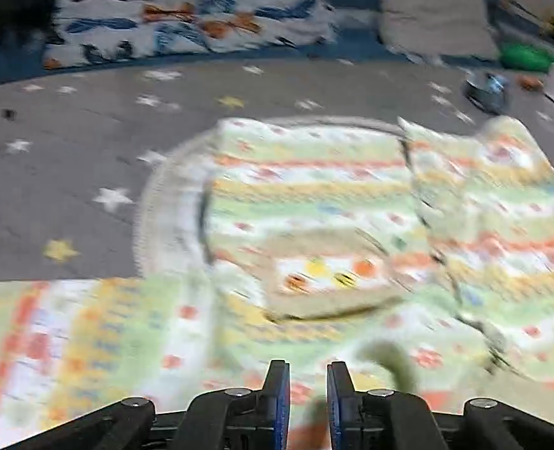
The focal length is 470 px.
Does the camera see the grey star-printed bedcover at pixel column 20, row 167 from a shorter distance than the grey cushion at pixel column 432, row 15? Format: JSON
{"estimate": true}
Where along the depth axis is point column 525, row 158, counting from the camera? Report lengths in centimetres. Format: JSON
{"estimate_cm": 39.2}
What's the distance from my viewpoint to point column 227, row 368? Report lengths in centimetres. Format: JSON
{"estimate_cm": 21.0}
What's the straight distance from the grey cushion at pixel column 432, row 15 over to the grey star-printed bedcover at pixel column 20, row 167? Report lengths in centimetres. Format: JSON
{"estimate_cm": 209.0}
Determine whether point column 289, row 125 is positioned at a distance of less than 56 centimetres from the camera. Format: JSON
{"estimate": true}
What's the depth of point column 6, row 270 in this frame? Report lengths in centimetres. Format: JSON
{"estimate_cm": 25.0}
